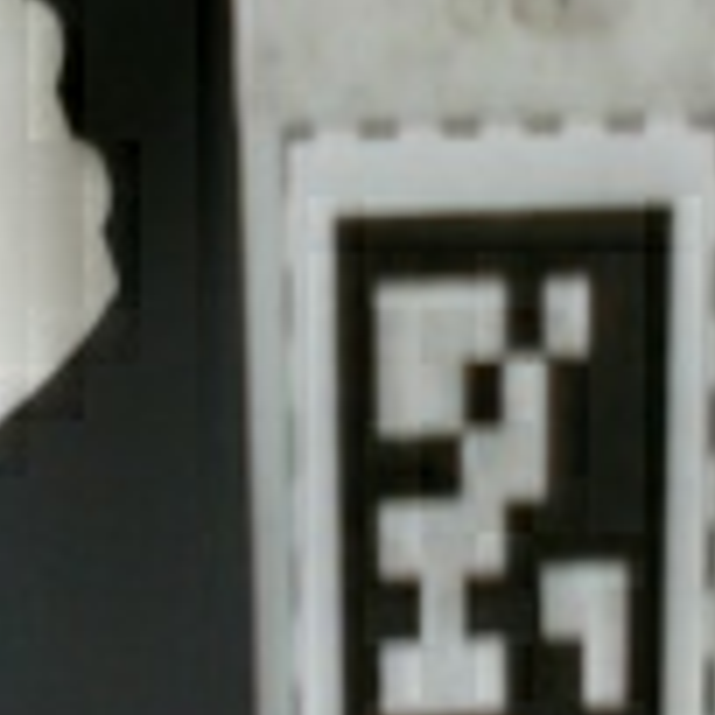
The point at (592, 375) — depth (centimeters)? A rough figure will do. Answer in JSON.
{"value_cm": 10}

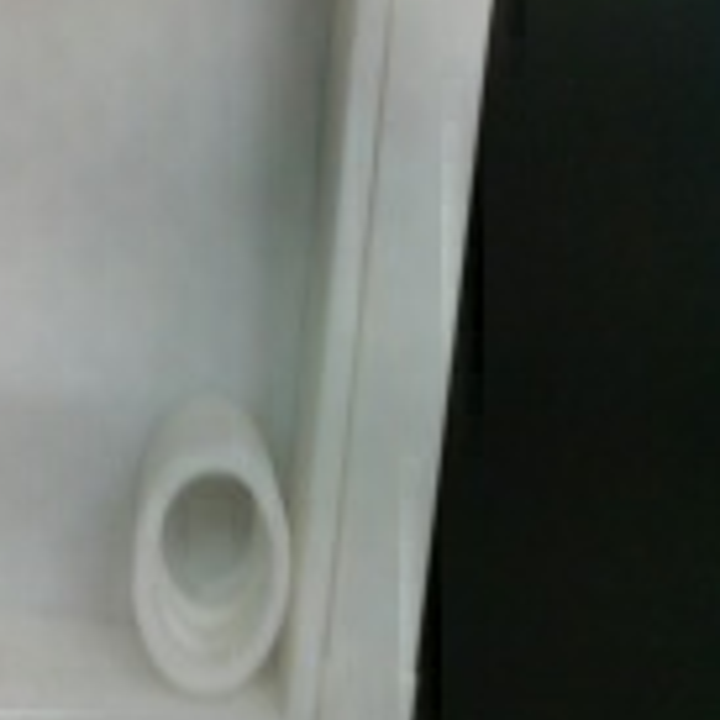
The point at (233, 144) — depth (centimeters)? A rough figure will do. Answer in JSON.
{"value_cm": 19}

